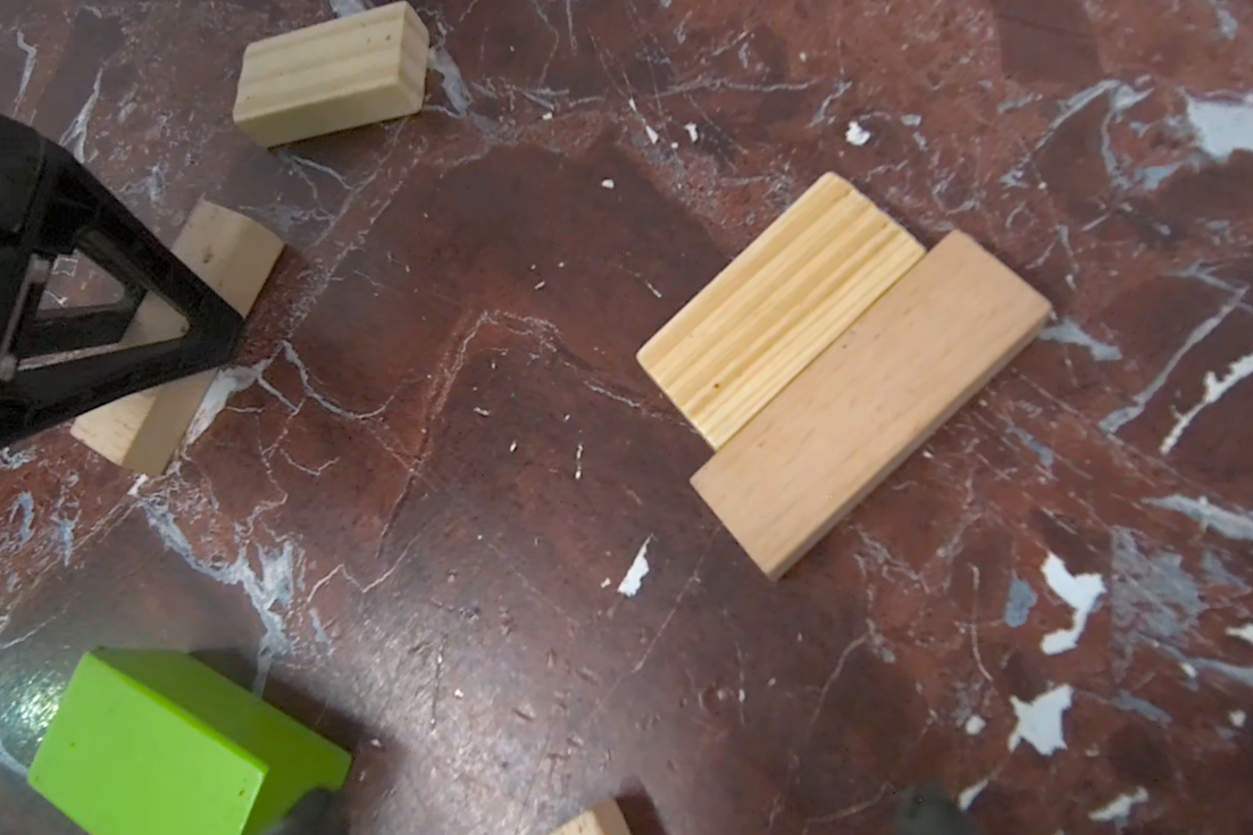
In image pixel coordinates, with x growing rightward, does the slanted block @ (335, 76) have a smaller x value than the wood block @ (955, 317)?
Yes.
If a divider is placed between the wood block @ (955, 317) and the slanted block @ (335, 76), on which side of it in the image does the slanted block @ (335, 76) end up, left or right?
Left.
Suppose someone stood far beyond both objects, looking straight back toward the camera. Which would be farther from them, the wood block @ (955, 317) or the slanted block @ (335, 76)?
The wood block.
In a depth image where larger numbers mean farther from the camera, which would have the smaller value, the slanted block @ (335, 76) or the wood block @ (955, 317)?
The wood block.
